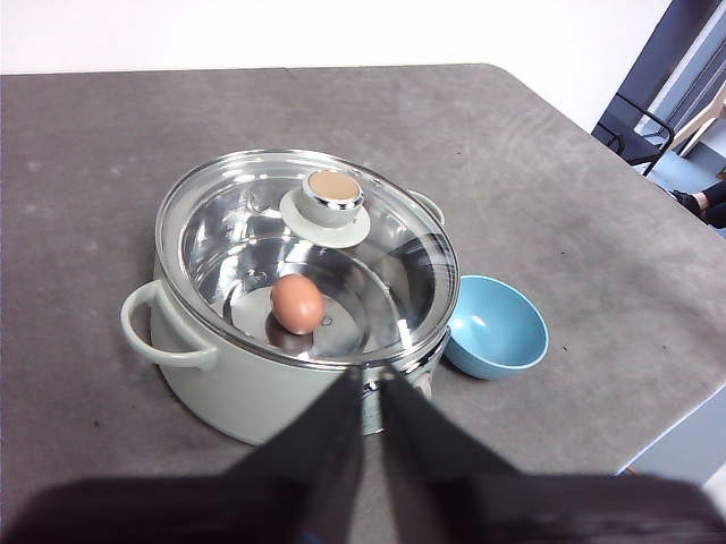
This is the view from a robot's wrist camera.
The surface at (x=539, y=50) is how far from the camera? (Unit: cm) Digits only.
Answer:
125.4
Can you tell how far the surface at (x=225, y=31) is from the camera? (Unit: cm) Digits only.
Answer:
79.7
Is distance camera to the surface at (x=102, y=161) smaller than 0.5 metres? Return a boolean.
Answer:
False
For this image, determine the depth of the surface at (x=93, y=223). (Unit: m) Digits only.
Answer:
0.535
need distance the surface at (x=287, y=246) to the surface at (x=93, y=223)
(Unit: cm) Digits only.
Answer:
21.4
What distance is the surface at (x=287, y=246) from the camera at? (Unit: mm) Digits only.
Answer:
488
